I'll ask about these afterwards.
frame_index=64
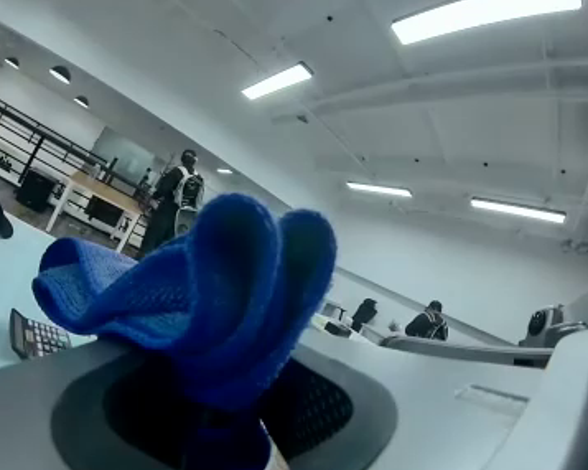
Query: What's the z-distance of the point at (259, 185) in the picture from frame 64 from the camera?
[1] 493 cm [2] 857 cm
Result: 1
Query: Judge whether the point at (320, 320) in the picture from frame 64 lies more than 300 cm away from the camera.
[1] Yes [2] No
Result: 2
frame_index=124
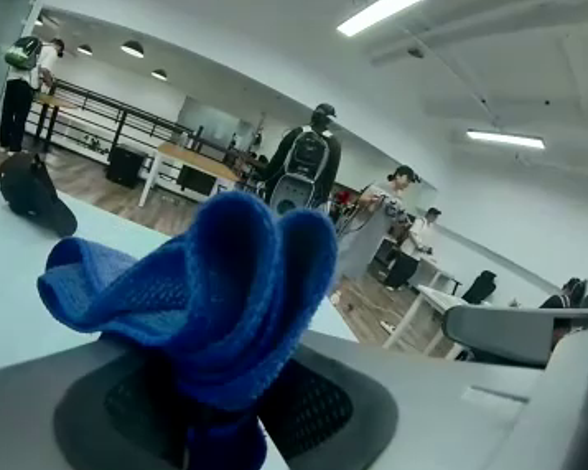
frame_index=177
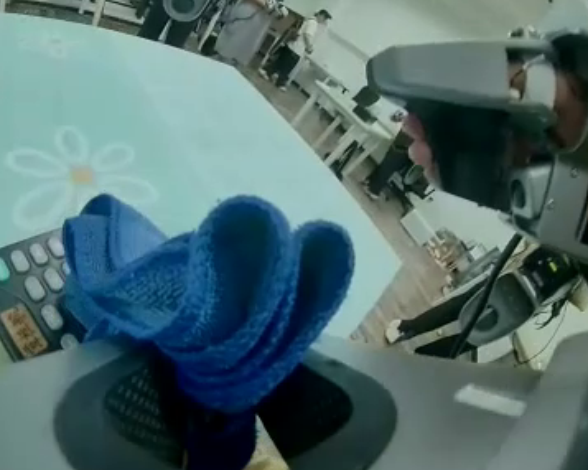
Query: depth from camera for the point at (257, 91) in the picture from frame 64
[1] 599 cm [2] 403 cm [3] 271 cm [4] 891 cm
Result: 3
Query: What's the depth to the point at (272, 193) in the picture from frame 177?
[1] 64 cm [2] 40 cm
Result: 2
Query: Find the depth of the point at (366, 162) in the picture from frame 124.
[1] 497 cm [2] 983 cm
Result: 1
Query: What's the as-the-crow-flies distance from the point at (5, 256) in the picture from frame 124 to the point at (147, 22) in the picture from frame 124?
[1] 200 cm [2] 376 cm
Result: 2
